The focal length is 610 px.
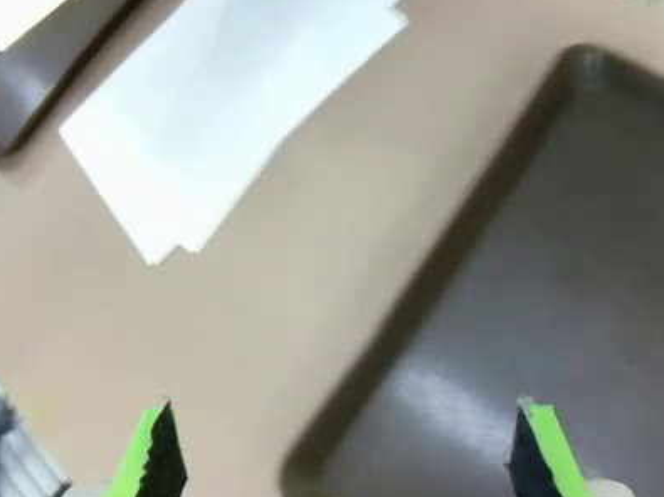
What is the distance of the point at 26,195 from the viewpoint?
57.0 centimetres

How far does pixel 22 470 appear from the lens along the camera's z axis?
0.64 m

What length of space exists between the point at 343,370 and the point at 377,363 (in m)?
0.03

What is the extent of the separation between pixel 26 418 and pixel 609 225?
1.646 ft

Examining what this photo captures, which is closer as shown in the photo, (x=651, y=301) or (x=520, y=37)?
(x=651, y=301)

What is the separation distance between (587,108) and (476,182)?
110mm

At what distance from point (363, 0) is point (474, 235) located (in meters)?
0.25

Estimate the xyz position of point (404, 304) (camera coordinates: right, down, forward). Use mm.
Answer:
(47, 36, 389)

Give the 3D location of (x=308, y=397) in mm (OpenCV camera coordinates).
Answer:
(-17, 103, 413)

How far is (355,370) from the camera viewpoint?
1.254 ft

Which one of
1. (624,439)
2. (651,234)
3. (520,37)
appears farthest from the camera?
(520,37)

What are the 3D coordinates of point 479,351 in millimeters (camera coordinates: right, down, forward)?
(95, 67, 381)

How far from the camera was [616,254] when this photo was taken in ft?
1.23

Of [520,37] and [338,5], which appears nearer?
[520,37]

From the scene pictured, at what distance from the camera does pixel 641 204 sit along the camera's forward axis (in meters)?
0.38

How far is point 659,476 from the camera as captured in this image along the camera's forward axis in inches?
12.53

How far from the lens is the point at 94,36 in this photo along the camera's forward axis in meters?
0.58

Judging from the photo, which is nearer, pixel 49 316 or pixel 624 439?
pixel 624 439

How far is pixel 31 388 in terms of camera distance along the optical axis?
0.49 meters

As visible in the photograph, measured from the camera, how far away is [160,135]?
53.5 cm

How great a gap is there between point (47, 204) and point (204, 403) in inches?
10.72

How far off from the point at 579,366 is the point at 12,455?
2.122 feet

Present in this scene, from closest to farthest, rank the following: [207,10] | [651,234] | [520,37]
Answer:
[651,234] → [520,37] → [207,10]
